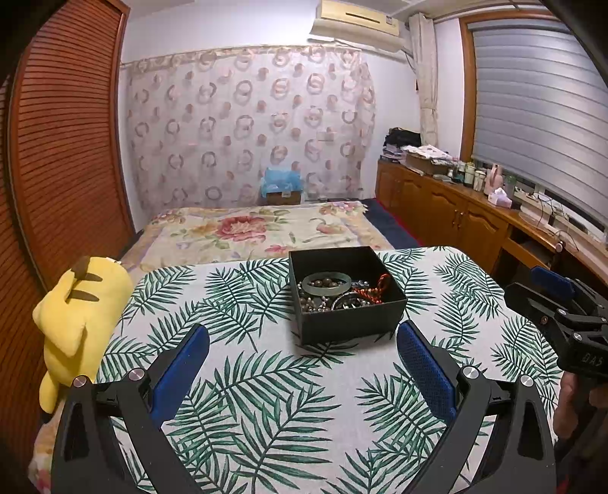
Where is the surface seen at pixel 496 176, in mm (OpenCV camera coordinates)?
(1295, -554, 1101)

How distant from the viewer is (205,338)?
106mm

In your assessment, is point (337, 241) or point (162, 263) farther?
point (337, 241)

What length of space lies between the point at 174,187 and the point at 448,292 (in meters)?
2.191

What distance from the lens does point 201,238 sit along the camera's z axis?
108.5cm

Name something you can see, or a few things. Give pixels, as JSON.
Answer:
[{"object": "pale bangle", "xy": [327, 283]}]

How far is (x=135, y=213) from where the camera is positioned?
1827mm

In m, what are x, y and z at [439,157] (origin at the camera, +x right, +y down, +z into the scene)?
(1.036, -0.771, 1.440)

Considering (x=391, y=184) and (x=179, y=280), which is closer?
(x=179, y=280)

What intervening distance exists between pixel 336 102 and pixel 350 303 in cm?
207.9

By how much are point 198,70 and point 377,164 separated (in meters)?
1.955

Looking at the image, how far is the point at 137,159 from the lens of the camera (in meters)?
1.597

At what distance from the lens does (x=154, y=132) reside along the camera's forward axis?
1521 millimetres

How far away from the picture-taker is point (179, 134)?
5.290 feet

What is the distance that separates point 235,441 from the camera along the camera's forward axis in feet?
0.530

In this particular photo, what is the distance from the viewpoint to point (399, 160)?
188.9 cm

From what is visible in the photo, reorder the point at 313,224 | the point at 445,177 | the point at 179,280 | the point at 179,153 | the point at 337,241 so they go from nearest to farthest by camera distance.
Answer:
the point at 179,280 → the point at 337,241 → the point at 313,224 → the point at 445,177 → the point at 179,153

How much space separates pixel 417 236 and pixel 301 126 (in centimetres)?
138.6
